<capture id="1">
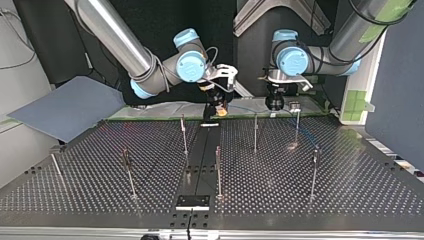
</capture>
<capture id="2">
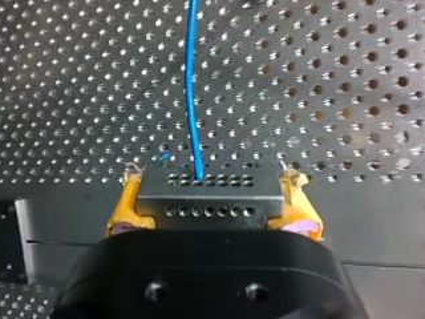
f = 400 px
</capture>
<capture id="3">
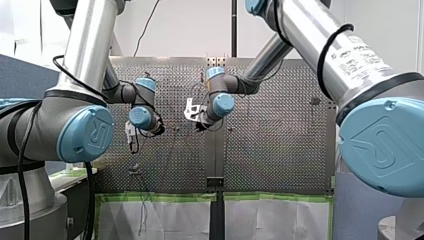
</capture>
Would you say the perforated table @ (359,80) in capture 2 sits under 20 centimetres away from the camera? No.
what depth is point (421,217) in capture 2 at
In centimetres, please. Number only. 31.7
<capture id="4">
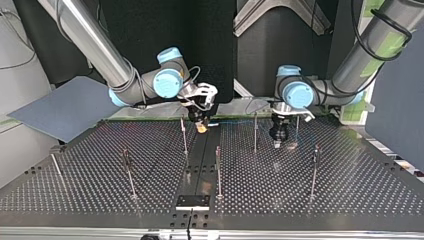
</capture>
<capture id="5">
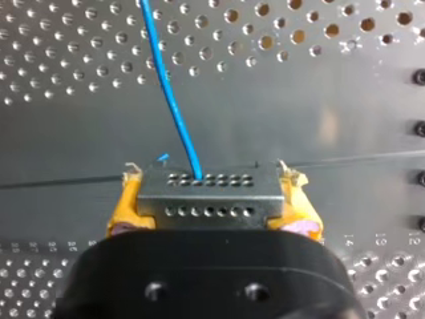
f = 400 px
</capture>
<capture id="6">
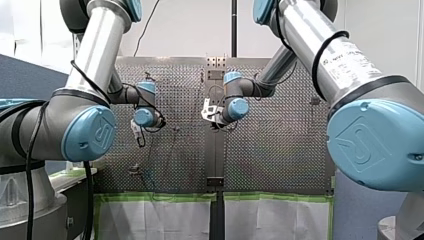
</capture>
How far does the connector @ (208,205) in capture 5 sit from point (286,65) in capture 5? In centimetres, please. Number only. 18.6
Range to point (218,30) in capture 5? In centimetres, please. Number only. 28.5
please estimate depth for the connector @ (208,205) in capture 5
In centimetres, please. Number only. 11.5
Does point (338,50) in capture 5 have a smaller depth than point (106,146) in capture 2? Yes.
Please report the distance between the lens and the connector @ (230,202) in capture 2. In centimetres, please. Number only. 11.5
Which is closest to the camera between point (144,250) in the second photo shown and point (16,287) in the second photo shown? point (144,250) in the second photo shown
